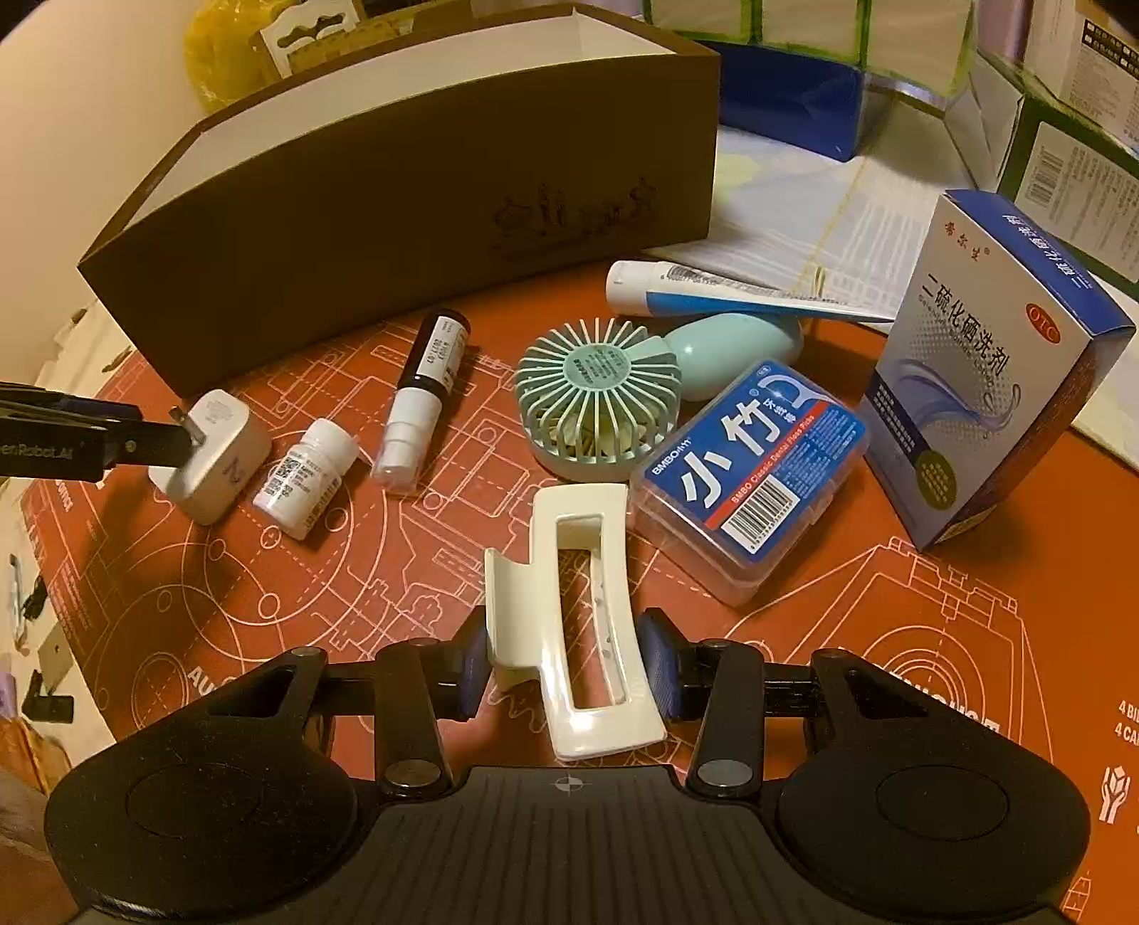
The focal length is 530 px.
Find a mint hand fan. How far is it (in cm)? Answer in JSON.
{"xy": [599, 399], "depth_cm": 18.8}
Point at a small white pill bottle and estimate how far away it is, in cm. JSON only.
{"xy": [307, 477], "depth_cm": 19.6}
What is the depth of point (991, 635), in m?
0.155
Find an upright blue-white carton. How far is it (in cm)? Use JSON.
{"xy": [997, 371], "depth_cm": 11.4}
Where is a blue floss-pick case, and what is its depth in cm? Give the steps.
Location: (755, 470)
Opposite edges: (686, 423), (809, 529)
Span in the image = √((809 − 686)² + (529 − 423)²) = 162 px
Physical span ≈ 5.5 cm
Depth = focal length × physical span / span in the image = 530 × 5.5 / 162 = 18.0 cm
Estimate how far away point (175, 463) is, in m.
0.193
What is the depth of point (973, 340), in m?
0.120
